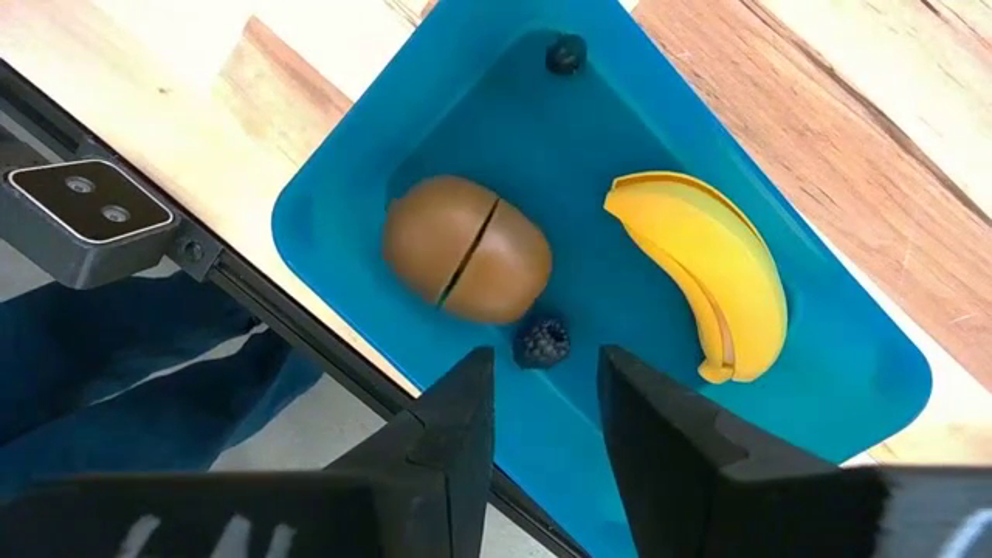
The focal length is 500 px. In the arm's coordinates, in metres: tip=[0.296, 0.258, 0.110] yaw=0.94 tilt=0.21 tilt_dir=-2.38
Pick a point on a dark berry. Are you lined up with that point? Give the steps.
Dark berry: at (543, 343)
Where the gripper would land: (585, 238)
Gap right in the picture ≈ -0.014 m
Gap up in the picture ≈ -0.040 m
Picture right, in the arm's axes = (cos(yaw), sin(yaw)) = (cos(0.94), sin(0.94)) = (0.590, 0.808)
Picture up, in the arm's axes = (-sin(yaw), cos(yaw)) = (-0.808, 0.590)
Move = gap right * picture right + gap up * picture up = -0.014 * (0.590, 0.808) + (-0.040) * (-0.808, 0.590) = (0.024, -0.035) m
New position = tip + move = (0.296, 0.258) + (0.024, -0.035) = (0.320, 0.223) m
Length of the move = sqrt(0.024^2 + (-0.035)^2) = 0.042 m
Lined up (within 0.02 m)? 0.042 >= 0.02, so no
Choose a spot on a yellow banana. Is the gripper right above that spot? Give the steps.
Yellow banana: at (693, 233)
Where the gripper would land: (585, 238)
Gap right in the picture ≈ 0.038 m
Gap up in the picture ≈ 0.012 m
Picture right, in the arm's axes = (cos(yaw), sin(yaw)) = (cos(0.94), sin(0.94)) = (0.590, 0.808)
Picture up, in the arm's axes = (-sin(yaw), cos(yaw)) = (-0.808, 0.590)
Move = gap right * picture right + gap up * picture up = 0.038 * (0.590, 0.808) + 0.012 * (-0.808, 0.590) = (0.013, 0.038) m
New position = tip + move = (0.296, 0.258) + (0.013, 0.038) = (0.309, 0.296) m
Length of the move = sqrt(0.013^2 + 0.038^2) = 0.040 m
Lined up (within 0.02 m)? 0.040 >= 0.02, so no
